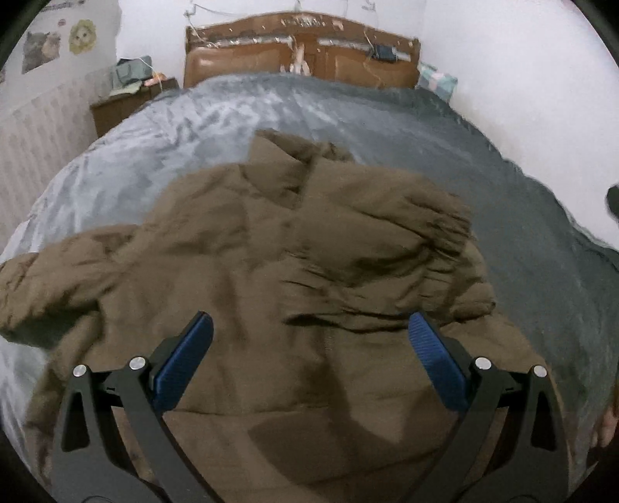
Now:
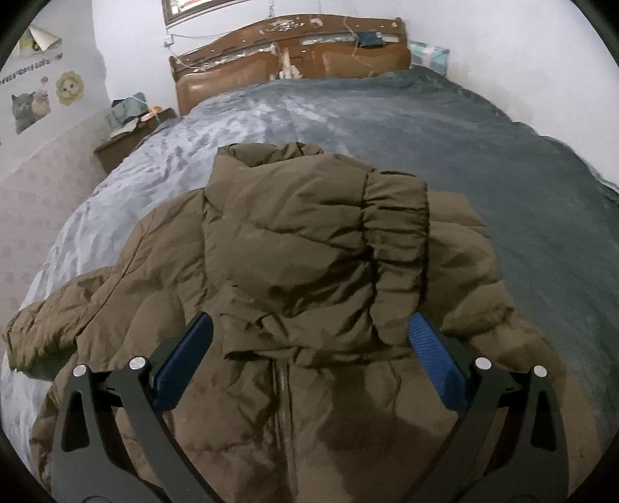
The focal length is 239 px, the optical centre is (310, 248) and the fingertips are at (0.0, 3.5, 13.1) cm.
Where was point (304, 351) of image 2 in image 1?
[358, 316]
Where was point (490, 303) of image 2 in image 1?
[482, 296]
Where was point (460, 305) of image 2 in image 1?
[465, 292]
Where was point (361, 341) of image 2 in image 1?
[410, 307]
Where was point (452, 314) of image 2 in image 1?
[459, 298]
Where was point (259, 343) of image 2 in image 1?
[324, 307]
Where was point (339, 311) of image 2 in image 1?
[402, 282]
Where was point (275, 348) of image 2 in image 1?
[335, 312]
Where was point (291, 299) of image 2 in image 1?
[362, 271]
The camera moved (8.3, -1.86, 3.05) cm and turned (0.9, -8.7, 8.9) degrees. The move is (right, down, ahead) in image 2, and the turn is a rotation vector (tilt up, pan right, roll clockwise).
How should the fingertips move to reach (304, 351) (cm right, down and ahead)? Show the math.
Same point in image 1: (358, 316)
Lens distortion: small
Corrected for the turn = (358, 316) rotated by (-0.9, 8.7, -8.9) degrees = (408, 312)
Disparity in x = 408 − 304 = 104 px
Pixels from centre = 408 − 310 = 98 px
Depth = (focal length × move right − pixels from centre × move ahead) / disparity = (239 × 8.3 − 98 × 3.05) / 104 = (1983.7 − 298.9) / 104 = 1684.8 / 104 = 16.2 cm
Right of the camera ≈ -0.4 cm
Down from the camera ≈ 7.5 cm
From the fingertips = (right, down, depth) − fingertips = (-0.4, 7.5, 16.2) − (0.0, 3.5, 13.1) = (-0.4, 4.0, 3.1) cm
Would the fingertips close on that exact spot? no
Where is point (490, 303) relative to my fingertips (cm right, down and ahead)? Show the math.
Same point in image 1: (482, 296)
Lens distortion: too large to triangulate
Estimated depth ≈ 15.3 cm
Right of the camera ≈ 15.1 cm
Down from the camera ≈ 4.6 cm
From the fingertips = (right, down, depth) − fingertips = (15.1, 4.6, 15.3) − (0.0, 3.5, 13.1) = (15.1, 1.1, 2.2) cm
Would the fingertips close on that exact spot? no
